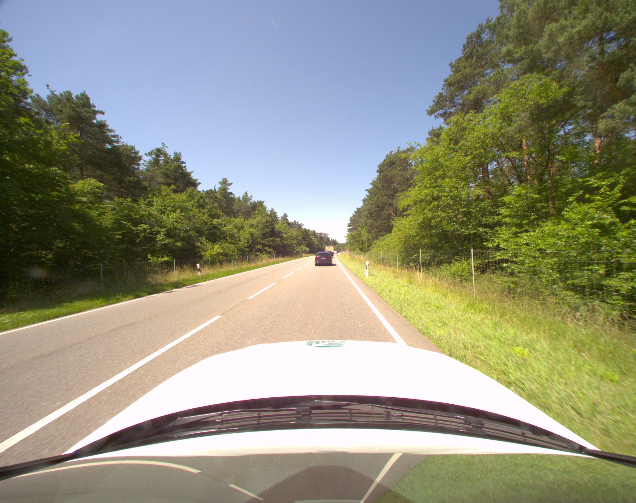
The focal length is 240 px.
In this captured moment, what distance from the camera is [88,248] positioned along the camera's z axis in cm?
1422

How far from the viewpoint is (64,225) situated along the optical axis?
1203 centimetres

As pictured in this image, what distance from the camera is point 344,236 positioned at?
69075 millimetres

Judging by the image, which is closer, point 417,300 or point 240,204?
point 417,300

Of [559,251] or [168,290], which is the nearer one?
[559,251]

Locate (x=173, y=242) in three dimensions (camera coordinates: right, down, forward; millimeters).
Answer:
(-14437, -694, 23068)

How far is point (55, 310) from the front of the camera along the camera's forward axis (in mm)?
6286

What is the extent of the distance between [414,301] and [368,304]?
1.27 meters

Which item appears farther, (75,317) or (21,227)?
(21,227)

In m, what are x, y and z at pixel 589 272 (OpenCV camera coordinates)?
(7.46, 0.61, 6.65)

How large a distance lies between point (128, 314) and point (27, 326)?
5.83 feet

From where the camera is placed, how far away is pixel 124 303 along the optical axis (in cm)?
745

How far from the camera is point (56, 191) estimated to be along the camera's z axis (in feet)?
40.7

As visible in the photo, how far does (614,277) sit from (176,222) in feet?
92.7

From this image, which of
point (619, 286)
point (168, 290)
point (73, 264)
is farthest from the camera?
point (73, 264)

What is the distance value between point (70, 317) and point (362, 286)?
911 cm

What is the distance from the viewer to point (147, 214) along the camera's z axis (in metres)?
22.7

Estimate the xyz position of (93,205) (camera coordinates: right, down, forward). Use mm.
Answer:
(-13337, -2533, 13856)

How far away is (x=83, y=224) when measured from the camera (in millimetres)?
14188

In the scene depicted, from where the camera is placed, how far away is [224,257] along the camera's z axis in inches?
1073

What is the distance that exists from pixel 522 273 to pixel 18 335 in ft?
44.5

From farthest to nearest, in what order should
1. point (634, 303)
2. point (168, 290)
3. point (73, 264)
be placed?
point (73, 264) > point (168, 290) > point (634, 303)

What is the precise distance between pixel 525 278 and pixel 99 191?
20183mm
